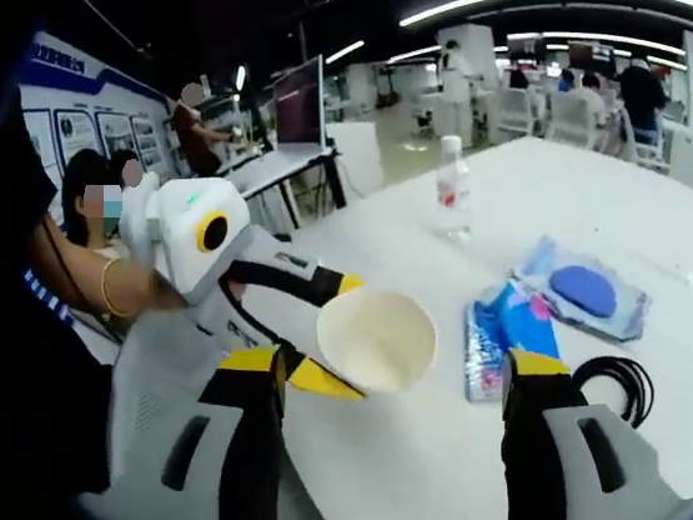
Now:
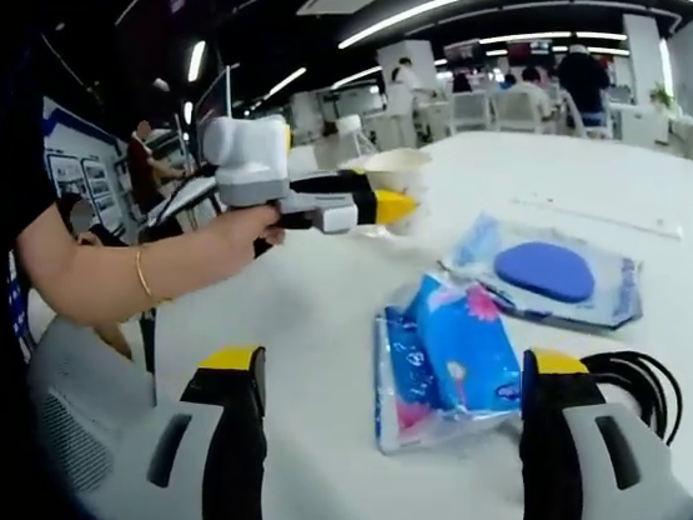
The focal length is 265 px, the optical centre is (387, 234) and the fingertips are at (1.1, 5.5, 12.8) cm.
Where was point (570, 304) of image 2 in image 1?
[597, 318]
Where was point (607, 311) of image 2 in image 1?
[620, 329]
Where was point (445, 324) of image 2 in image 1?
[517, 319]
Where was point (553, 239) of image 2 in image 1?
[594, 266]
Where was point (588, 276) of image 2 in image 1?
[613, 300]
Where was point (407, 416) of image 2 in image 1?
[488, 378]
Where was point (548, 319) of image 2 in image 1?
[581, 326]
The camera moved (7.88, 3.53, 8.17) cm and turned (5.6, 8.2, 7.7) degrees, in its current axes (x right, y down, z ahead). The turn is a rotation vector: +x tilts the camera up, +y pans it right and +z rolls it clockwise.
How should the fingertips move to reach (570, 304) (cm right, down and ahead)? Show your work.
Same point in image 1: (597, 318)
Lens distortion: too large to triangulate
Depth by eye ≈ 19.0 cm
Right of the camera ≈ 16.4 cm
Down from the camera ≈ 6.2 cm
From the fingertips = (right, down, depth) - fingertips = (16.4, 6.2, 19.0) - (1.1, 5.5, 12.8) = (15.3, 0.7, 6.2) cm
Would closing now pinch that exact spot? no
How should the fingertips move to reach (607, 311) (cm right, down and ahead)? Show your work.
Same point in image 1: (620, 329)
Lens distortion: too large to triangulate
Depth by eye ≈ 16.0 cm
Right of the camera ≈ 18.8 cm
Down from the camera ≈ 6.6 cm
From the fingertips = (right, down, depth) - fingertips = (18.8, 6.6, 16.0) - (1.1, 5.5, 12.8) = (17.7, 1.1, 3.2) cm
Would closing now pinch that exact spot? no
